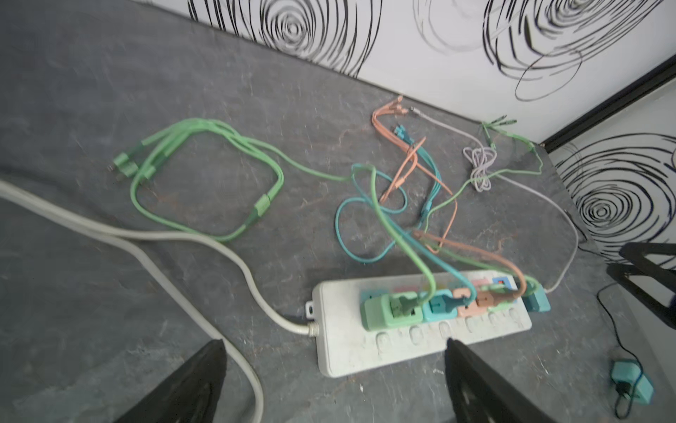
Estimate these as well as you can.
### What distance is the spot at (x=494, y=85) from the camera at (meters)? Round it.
About 0.54 meters from the camera.

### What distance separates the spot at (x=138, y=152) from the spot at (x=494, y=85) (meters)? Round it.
0.67 meters

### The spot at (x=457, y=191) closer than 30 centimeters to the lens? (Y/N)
N

